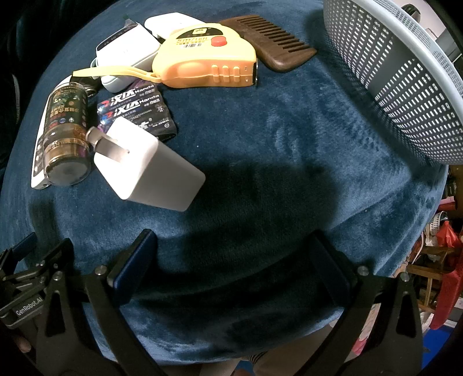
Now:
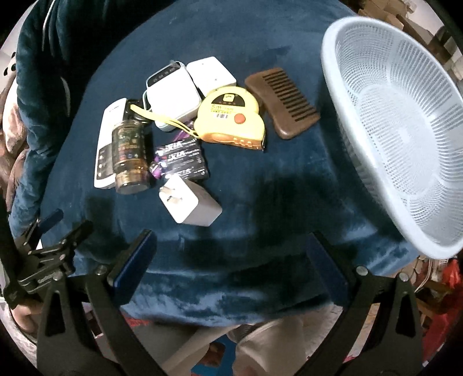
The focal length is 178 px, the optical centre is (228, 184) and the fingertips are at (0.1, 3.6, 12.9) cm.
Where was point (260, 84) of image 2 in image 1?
[236, 25]
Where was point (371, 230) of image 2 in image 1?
[407, 175]
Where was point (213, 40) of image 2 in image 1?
[174, 5]
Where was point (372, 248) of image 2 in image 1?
[413, 197]
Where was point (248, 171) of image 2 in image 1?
[238, 113]
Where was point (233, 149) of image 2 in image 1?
[211, 91]
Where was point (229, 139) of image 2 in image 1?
[205, 69]
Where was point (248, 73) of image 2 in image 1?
[218, 20]
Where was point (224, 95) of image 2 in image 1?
[193, 30]
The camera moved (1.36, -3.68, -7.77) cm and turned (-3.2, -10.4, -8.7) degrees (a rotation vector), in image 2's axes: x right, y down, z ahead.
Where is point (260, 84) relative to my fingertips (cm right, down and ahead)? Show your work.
Same point in image 1: (236, 25)
Lens distortion: too large to triangulate
Estimated depth ≈ 17.8 cm
Right of the camera ≈ 3.7 cm
Down from the camera ≈ -11.4 cm
From the fingertips = (right, down, depth) − fingertips = (3.7, -11.4, 17.8) − (0.1, 3.6, 12.9) = (3.6, -15.0, 4.9) cm
Would the fingertips close on that exact spot? no
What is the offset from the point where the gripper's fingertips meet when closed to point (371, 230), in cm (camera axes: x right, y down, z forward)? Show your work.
Same point in image 1: (407, 175)
Lens distortion: too large to triangulate
Estimated depth ≈ 13.8 cm
Right of the camera ≈ 15.1 cm
Down from the camera ≈ 4.9 cm
From the fingertips = (right, down, depth) − fingertips = (15.1, 4.9, 13.8) − (0.1, 3.6, 12.9) = (15.0, 1.3, 0.9) cm
Would the fingertips close on that exact spot? no
